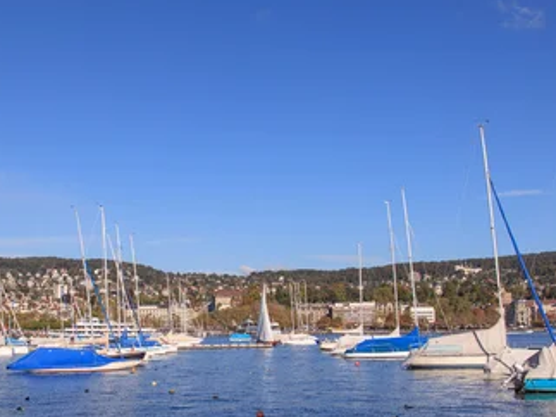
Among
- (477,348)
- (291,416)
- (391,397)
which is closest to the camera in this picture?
(291,416)

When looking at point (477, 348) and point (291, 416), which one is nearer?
point (291, 416)

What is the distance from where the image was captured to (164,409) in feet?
155

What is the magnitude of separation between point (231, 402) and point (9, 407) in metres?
11.5

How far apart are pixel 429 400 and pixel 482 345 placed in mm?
22336

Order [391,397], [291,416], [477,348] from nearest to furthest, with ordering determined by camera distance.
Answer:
[291,416] → [391,397] → [477,348]

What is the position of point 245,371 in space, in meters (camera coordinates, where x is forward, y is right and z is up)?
(79.31, -2.73, -13.47)

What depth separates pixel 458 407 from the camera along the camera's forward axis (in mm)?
45908

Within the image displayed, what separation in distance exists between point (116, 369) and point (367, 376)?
772 inches

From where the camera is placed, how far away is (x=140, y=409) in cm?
4707

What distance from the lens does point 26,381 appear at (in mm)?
65923

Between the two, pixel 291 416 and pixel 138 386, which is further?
pixel 138 386

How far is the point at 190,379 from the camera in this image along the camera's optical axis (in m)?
68.1

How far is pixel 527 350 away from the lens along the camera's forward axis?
62.4 m

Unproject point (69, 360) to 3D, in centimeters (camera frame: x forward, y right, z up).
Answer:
(7167, -1575, -1154)

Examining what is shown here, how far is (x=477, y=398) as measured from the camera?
49.6 meters

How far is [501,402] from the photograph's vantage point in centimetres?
4719

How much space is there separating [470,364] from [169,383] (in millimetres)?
22566

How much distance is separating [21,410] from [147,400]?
25.7ft

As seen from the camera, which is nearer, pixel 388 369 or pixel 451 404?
pixel 451 404

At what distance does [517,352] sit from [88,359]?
1227 inches

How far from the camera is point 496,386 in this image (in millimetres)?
56142

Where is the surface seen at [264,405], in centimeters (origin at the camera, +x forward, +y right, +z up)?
(4812, -70, -988)
